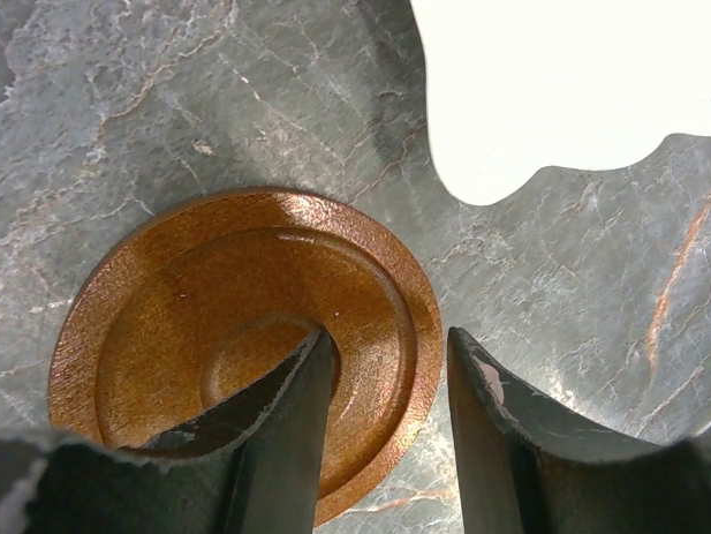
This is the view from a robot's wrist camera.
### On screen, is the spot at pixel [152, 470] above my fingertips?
No.

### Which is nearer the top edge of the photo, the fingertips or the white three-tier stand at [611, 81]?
The white three-tier stand at [611, 81].

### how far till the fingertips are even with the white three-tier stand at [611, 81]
Approx. 7.4 cm.

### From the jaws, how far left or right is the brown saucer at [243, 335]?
Left: 4.1 cm.

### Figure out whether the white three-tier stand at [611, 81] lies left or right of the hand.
Right.

